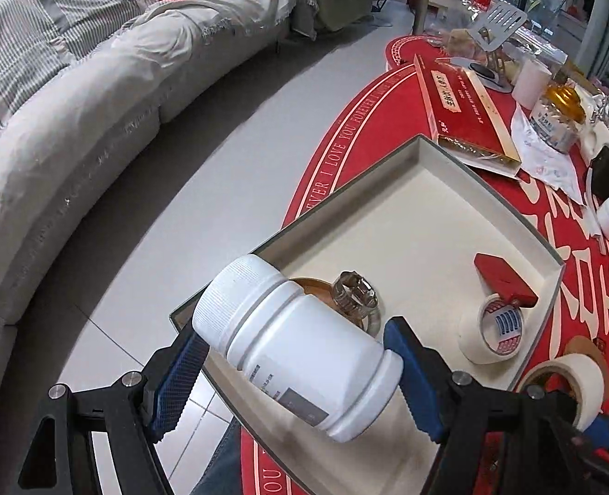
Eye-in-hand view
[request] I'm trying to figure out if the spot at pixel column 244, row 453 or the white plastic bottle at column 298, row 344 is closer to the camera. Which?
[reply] Weighing the spot at pixel column 244, row 453 against the white plastic bottle at column 298, row 344 for camera distance, the nearer is the white plastic bottle at column 298, row 344.
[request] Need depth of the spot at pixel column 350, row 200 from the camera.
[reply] Seen from the camera, the spot at pixel column 350, row 200 lies at a depth of 24.5 cm.
